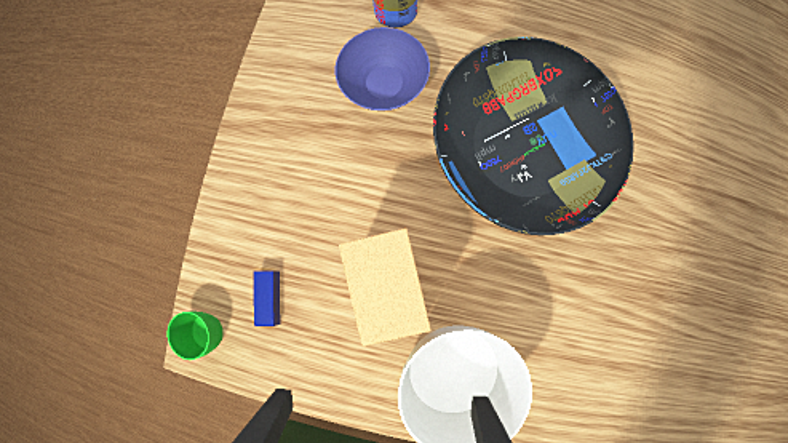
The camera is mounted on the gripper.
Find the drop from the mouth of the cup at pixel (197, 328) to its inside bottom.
4.8 centimetres
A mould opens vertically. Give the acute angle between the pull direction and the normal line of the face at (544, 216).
39°
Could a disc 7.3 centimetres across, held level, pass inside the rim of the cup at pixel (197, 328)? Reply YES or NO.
NO
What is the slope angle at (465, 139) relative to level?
28°
